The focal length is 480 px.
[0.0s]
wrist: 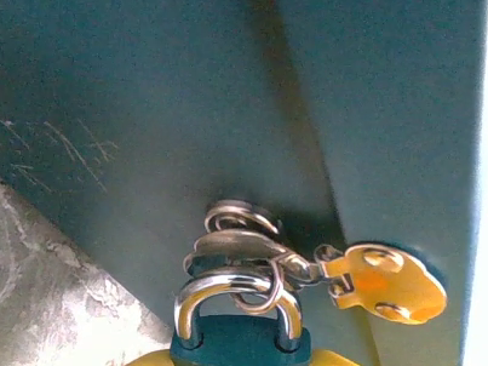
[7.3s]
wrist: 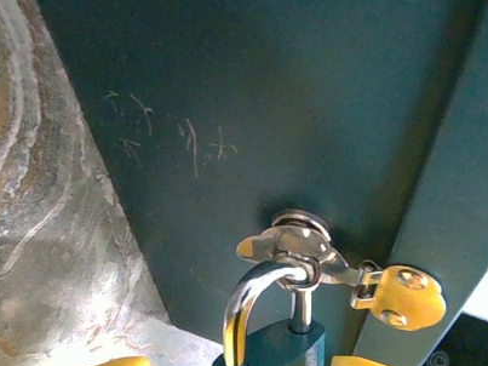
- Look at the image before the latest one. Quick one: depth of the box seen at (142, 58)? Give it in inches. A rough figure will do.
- 2 inches.
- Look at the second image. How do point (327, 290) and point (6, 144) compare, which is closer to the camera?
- Point (6, 144).
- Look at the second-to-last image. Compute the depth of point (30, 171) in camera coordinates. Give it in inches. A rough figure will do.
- 3 inches.
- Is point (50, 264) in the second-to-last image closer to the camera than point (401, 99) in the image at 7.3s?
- Nope.
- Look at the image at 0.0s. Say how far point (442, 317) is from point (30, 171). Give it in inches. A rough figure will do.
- 3 inches.
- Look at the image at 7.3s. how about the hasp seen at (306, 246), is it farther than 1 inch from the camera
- Yep.
